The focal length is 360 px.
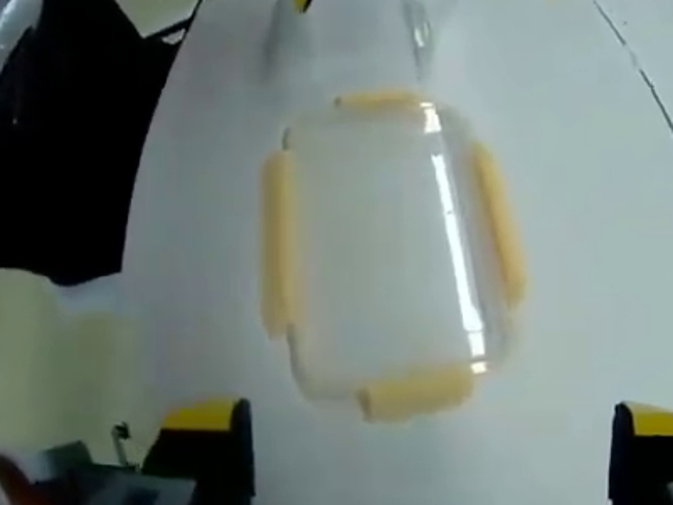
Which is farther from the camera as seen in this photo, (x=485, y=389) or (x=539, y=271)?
(x=539, y=271)

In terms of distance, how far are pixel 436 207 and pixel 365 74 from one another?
0.447 ft

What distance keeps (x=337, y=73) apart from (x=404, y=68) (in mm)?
59

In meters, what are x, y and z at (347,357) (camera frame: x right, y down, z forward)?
(0.005, 0.062, 0.204)

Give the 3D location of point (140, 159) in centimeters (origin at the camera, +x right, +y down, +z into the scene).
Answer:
(-17.0, -7.5, 25.9)

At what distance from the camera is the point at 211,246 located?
0.757 ft

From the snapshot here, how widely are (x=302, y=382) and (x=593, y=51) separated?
0.47m

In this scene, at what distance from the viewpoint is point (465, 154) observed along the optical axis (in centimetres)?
24.5

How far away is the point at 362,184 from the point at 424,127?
0.231 feet

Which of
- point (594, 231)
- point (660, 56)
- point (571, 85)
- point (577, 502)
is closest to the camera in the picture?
point (577, 502)

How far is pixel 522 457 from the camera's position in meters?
0.18

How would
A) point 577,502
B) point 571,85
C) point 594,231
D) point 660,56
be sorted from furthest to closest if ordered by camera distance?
point 660,56 > point 571,85 > point 594,231 > point 577,502

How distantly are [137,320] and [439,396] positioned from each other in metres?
0.21

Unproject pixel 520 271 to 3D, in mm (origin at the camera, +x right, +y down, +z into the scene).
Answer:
(120, 13, 209)

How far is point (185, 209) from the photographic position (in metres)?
0.24

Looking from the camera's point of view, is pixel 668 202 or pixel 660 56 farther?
pixel 660 56

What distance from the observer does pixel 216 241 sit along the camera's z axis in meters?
0.23

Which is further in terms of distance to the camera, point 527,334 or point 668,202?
point 668,202

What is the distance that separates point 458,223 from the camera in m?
0.23

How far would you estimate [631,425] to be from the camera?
0.215ft

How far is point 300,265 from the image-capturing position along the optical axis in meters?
0.22

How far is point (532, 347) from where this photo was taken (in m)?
0.20

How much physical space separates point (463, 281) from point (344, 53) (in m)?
0.23
